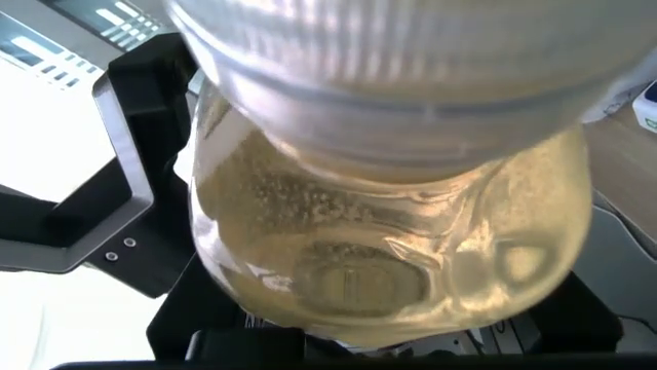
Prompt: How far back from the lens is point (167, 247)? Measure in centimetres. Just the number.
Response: 26.9

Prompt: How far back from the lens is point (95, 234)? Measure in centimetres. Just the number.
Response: 25.3

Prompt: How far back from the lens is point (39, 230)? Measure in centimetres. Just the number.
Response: 25.4

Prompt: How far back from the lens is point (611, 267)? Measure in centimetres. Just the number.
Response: 101.7

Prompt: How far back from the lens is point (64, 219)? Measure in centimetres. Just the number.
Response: 25.8

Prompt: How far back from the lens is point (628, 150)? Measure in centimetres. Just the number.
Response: 47.4

